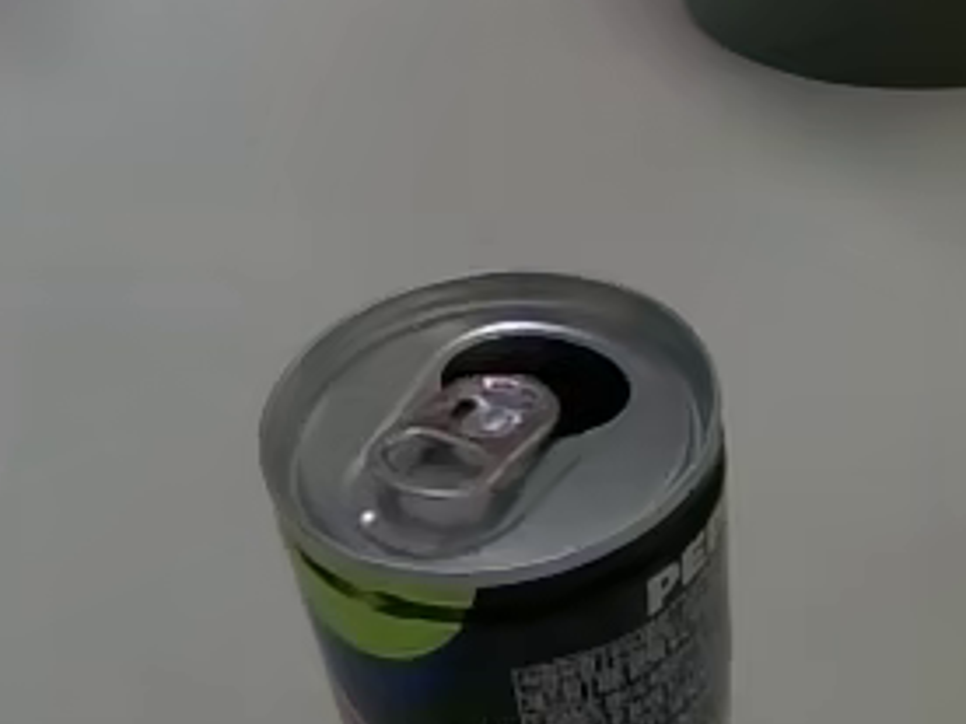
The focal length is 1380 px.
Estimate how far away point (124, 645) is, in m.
0.262
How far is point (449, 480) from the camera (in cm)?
15.1
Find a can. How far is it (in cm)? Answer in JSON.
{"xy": [516, 690], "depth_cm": 15.1}
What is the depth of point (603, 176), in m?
0.387
